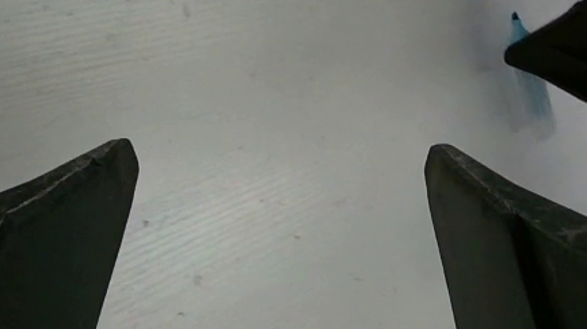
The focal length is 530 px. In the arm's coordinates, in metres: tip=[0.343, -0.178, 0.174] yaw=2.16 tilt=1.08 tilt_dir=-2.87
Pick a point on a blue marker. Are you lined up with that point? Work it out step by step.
Blue marker: at (534, 99)
Spot straight below the gripper: (140, 151)
Gap right in the image ~ 0.323 m
Gap up in the image ~ 0.044 m
Image right, in the arm's axes = (cos(yaw), sin(yaw)) = (cos(2.16), sin(2.16)) = (-0.556, 0.831)
Image up, in the arm's axes = (-sin(yaw), cos(yaw)) = (-0.831, -0.556)
Move = gap right * image right + gap up * image up = 0.323 * (-0.556, 0.831) + 0.044 * (-0.831, -0.556) = (-0.216, 0.244) m
Goal = tip + move = (0.343, -0.178) + (-0.216, 0.244) = (0.127, 0.066) m
Distance to move = sqrt((-0.216)**2 + 0.244**2) = 0.326 m
Lined up (within 0.02 m)? 0.326 >= 0.02, so no
